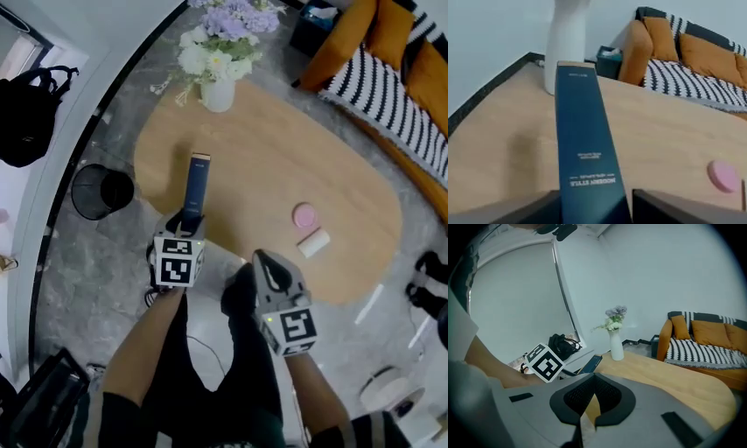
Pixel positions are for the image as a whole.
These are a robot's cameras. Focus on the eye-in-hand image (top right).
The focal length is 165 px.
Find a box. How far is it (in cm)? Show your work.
Position in the image: (589, 162)
Edge pixels: (559, 175), (619, 167)
Apparent size = sqrt((619 - 559)^2 + (175 - 167)^2) = 61 px
True size ≈ 3.9 cm
Distance = focal length * true size / apparent size = 165 * 3.9 / 61 = 10.5 cm
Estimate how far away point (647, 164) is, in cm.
30.2
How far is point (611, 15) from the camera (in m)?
1.203
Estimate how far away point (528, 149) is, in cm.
27.5
